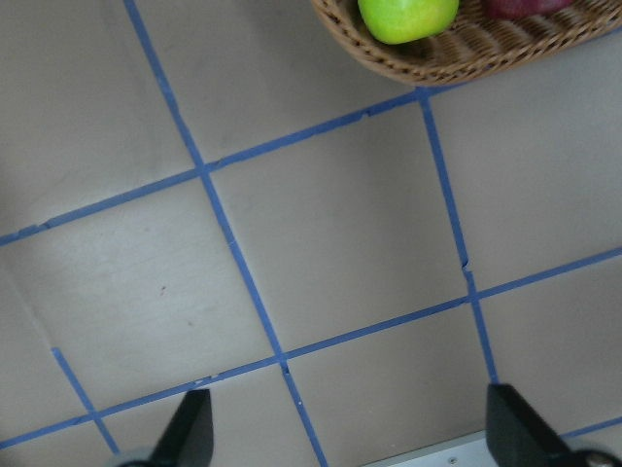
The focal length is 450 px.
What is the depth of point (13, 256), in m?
0.489
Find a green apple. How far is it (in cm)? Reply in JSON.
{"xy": [396, 21], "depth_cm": 35.3}
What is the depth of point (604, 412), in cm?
57.9
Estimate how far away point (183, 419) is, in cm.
12.4
